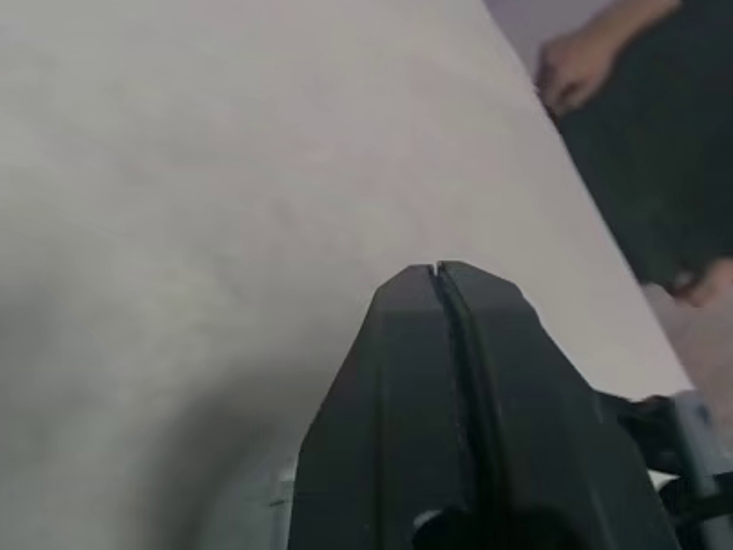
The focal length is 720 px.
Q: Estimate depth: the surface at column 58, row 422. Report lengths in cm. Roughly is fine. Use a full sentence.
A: The distance between the lens and the surface at column 58, row 422 is 14cm.
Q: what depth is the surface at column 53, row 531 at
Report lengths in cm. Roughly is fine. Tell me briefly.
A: The depth of the surface at column 53, row 531 is 13cm.
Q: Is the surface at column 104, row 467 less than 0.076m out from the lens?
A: No
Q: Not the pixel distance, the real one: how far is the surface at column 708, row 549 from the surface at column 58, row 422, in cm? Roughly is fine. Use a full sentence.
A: The estimated distance from the surface at column 58, row 422 to the surface at column 708, row 549 is 14cm.
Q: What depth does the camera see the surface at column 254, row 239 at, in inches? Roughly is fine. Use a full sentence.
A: From where the picture was taken, the surface at column 254, row 239 is about 8in away.
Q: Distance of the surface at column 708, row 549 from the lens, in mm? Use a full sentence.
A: The camera sees the surface at column 708, row 549 at a depth of 166mm.
